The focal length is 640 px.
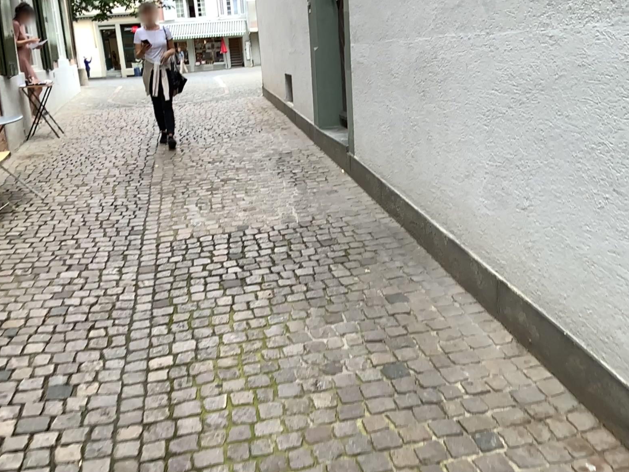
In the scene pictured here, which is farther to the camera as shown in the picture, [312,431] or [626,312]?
[312,431]

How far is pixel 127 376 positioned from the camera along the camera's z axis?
103 inches

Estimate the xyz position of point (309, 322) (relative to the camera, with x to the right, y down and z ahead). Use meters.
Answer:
(-0.02, 0.39, 2.95)

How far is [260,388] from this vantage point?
2461 mm

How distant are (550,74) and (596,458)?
1.24 meters

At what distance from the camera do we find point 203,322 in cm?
304

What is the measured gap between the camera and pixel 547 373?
94.5 inches

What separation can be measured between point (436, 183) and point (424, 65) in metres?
0.63

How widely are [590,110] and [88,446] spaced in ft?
6.49

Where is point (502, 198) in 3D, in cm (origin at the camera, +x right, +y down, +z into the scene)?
(77, -16, 267)

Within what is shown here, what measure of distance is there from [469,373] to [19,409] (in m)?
1.71

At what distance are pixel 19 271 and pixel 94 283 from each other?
555mm

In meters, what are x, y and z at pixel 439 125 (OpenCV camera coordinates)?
(0.63, -0.56, 3.29)

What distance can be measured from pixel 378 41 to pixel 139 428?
117 inches

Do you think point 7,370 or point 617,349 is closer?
point 617,349

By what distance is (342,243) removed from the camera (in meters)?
3.90

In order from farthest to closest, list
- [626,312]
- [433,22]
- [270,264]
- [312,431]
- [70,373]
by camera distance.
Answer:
[270,264] > [433,22] > [70,373] > [312,431] > [626,312]

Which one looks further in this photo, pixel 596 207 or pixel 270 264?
pixel 270 264

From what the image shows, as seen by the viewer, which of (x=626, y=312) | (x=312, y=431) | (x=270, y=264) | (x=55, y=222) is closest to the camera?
(x=626, y=312)

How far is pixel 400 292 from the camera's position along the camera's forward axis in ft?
10.4

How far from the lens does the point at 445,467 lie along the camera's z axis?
1965 mm

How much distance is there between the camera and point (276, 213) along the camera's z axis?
457 cm

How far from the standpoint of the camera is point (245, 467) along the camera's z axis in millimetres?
2044
